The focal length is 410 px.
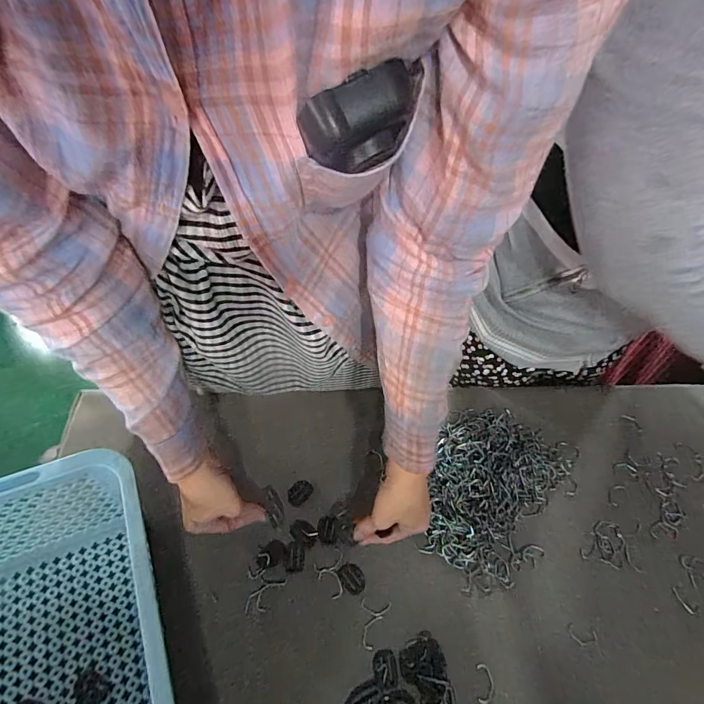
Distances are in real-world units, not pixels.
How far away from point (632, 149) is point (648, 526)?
481 millimetres

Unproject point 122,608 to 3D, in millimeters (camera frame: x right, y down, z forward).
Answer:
(-251, 284, 438)

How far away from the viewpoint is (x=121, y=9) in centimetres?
16.8

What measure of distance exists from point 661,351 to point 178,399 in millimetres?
871

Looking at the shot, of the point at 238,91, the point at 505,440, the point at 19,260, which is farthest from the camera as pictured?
the point at 505,440

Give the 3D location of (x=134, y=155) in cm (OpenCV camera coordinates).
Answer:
(-10.6, -9.4, 21.7)

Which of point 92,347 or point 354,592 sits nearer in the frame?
point 92,347

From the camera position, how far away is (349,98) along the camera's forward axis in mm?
178

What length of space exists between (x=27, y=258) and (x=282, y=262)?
15.4cm

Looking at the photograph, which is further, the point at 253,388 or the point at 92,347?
the point at 253,388

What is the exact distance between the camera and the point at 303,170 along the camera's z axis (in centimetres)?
20.6

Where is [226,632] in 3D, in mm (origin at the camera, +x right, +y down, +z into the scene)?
(-136, 305, 425)

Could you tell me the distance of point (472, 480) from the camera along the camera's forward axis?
0.52 metres

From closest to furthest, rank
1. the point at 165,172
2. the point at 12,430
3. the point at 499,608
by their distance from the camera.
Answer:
1. the point at 165,172
2. the point at 499,608
3. the point at 12,430

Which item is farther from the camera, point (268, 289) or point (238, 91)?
point (268, 289)

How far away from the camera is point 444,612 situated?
442mm

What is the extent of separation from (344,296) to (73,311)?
203 mm

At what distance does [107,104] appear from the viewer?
0.20m

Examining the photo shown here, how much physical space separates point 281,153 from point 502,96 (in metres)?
0.10

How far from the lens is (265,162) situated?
20.9cm

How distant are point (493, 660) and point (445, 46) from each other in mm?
532

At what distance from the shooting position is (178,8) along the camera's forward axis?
17.2 cm

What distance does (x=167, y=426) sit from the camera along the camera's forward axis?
375 mm
